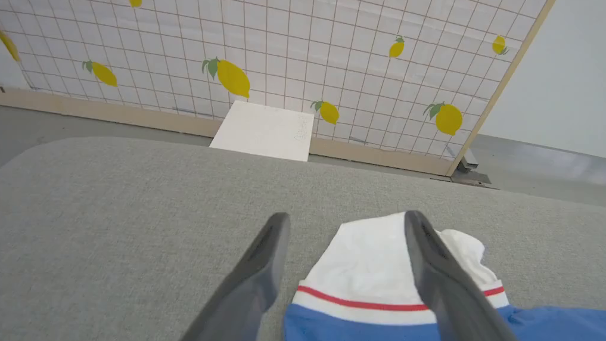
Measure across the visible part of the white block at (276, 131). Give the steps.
True size ≈ 22.6 cm
Opposite edges: (221, 123), (310, 137)
Size in pixels = √((310 − 221)² + (137 − 123)²) = 90 px
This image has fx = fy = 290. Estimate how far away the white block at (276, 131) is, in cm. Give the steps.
Depth = focal length × true size / size in pixels = 290 × 22.6 / 90 = 72.8 cm
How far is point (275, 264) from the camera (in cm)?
8.7
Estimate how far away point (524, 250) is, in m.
0.297
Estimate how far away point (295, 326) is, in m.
0.200
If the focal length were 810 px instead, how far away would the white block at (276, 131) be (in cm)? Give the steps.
Depth = focal length × true size / size in pixels = 810 × 22.6 / 90 = 203.4 cm
